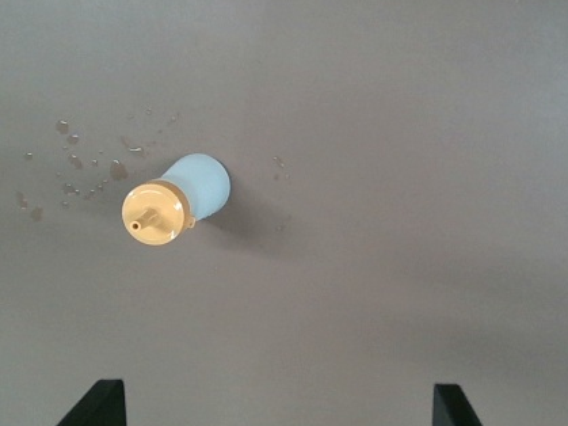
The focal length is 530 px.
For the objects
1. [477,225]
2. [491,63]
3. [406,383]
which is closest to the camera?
[491,63]

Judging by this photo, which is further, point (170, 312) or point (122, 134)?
point (170, 312)

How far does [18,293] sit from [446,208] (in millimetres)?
519

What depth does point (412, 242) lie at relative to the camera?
59.5 cm

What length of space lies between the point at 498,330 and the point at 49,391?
558 mm

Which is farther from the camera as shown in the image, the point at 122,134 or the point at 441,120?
the point at 122,134

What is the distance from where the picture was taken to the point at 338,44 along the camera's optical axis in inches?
21.93

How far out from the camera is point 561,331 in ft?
1.970

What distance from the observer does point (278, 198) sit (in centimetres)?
59.9

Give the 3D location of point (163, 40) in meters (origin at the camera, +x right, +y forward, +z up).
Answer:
(-0.130, 0.574, 0.188)

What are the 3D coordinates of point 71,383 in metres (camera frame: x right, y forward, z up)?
(-0.264, 0.674, -0.212)

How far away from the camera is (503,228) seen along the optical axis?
1.909ft

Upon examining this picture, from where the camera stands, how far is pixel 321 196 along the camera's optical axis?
59.4cm

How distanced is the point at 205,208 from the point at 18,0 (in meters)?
0.317

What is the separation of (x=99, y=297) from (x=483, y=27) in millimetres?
536

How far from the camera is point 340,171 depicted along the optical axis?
586mm

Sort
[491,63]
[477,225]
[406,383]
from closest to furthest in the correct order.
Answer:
[491,63]
[477,225]
[406,383]

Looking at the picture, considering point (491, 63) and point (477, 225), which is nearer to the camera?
point (491, 63)

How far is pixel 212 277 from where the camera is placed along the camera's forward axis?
2.056 feet

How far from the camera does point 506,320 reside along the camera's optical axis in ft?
1.980

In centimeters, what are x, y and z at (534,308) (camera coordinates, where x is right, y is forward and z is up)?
(29.5, 59.8, -11.2)

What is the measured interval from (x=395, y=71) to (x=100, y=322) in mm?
455

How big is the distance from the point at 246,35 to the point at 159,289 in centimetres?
30.9
